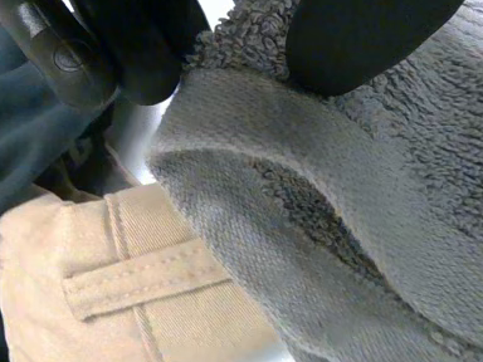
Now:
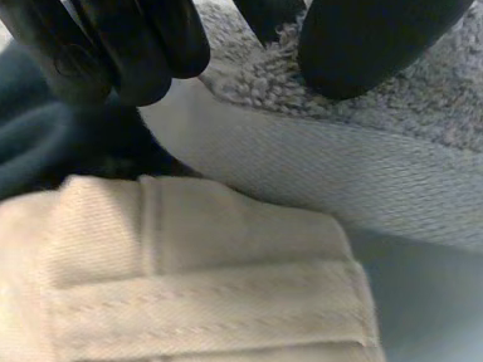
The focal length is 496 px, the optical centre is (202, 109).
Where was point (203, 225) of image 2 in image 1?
[149, 223]
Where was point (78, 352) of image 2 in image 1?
[87, 311]
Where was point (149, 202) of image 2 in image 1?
[112, 216]
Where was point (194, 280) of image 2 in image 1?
[149, 258]
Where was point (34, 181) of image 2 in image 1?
[24, 195]
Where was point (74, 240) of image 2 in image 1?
[71, 247]
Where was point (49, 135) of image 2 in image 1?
[26, 156]
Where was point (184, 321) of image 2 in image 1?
[147, 282]
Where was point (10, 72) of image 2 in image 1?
out of view
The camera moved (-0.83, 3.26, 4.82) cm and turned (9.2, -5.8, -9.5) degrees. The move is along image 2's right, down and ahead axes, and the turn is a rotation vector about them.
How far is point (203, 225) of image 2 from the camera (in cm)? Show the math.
Same point in image 1: (149, 223)
Lens distortion: small
Corrected for the turn = (149, 223) rotated by (-9.2, 5.8, 9.5) degrees = (172, 302)
Shift in y = 302 − 225 = 77 px
Pixels from centre = 302 − 109 = 193 px
Depth = (focal length × move down − pixels from centre × move ahead) ÷ shift = (496 × 3.26 − 193 × 4.82) ÷ 77 = (1616.96 − 930.26) ÷ 77 = 686.7 ÷ 77 = 8.9 cm
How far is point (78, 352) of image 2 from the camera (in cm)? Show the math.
Same point in image 1: (87, 311)
Lens distortion: small
Corrected for the turn = (87, 311) rotated by (-9.2, 5.8, 9.5) degrees = (92, 385)
Shift in y = 385 − 352 = 33 px
Pixels from centre = 385 − 109 = 276 px
Depth = (focal length × move down − pixels from centre × move ahead) ÷ shift = (496 × 3.26 − 276 × 4.82) ÷ 33 = (1616.96 − 1330.32) ÷ 33 = 286.64 ÷ 33 = 8.7 cm
